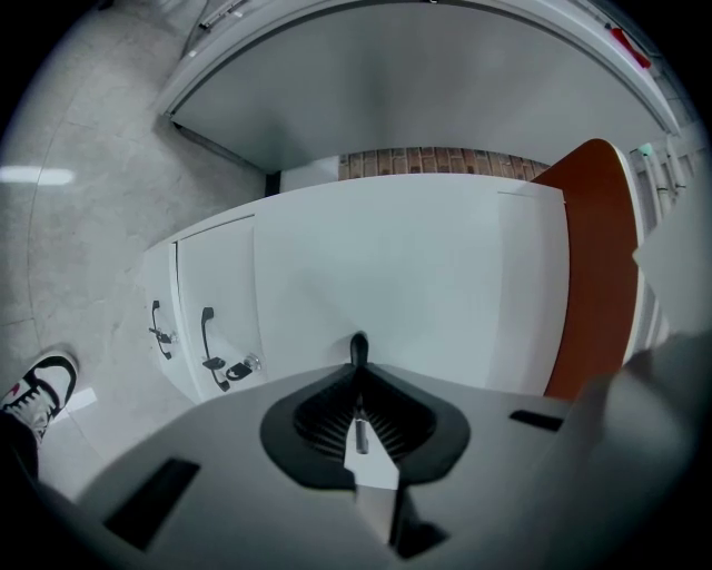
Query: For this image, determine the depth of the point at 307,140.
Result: The depth is 17.8 inches.
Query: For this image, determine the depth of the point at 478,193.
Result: The depth is 4.0 inches.
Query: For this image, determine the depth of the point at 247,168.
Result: The depth is 21.3 inches.
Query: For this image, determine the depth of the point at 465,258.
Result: The depth is 4.2 inches.
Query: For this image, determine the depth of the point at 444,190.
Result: The depth is 4.1 inches.
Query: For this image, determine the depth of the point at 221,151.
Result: The depth is 15.7 inches.
